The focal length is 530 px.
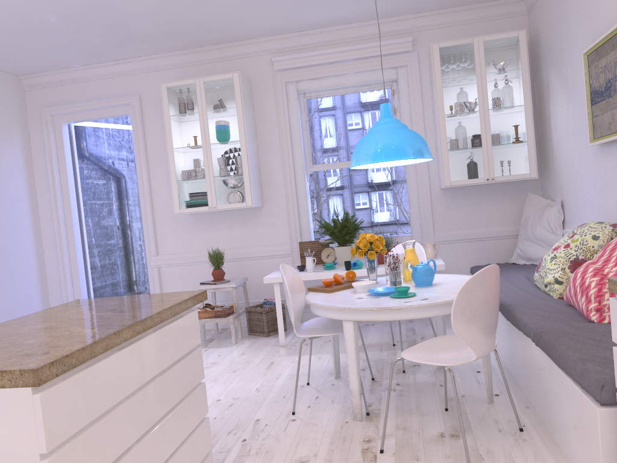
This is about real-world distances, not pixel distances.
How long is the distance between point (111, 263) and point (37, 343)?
514cm

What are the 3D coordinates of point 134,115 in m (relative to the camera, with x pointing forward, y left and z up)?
(5.80, 1.89, 1.26)

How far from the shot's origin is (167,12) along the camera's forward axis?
177 inches

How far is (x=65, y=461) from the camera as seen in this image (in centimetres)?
138

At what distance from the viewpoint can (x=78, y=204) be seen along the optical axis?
614cm

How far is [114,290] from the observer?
6498 mm

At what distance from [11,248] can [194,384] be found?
4.24 metres

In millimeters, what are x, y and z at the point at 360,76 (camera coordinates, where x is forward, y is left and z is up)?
(5361, -517, 1551)

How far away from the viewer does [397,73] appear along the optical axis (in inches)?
209

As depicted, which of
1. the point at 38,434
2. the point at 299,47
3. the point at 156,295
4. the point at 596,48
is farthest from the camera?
the point at 299,47

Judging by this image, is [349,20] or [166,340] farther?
[349,20]

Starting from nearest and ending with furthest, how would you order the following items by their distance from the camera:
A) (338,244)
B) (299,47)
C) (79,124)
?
(338,244) < (299,47) < (79,124)

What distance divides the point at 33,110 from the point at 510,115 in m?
5.01

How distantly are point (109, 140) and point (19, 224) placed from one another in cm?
150

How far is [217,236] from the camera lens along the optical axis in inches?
223

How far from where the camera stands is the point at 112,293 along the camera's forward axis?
6.48 metres

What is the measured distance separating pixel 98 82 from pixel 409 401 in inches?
186

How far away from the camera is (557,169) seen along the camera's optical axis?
456cm

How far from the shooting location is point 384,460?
95.3 inches

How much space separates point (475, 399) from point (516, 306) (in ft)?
1.91

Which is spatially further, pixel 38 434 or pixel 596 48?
pixel 596 48

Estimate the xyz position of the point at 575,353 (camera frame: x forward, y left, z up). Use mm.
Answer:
(2142, -1069, -489)
